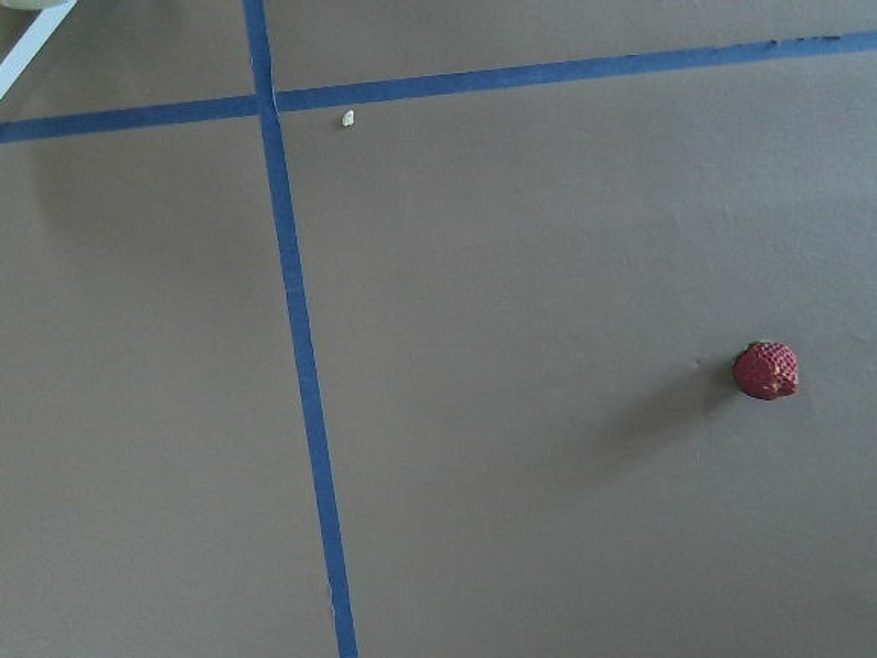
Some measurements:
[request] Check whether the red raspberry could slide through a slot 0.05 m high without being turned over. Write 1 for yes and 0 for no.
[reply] 1
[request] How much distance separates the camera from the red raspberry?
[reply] 0.354 m.
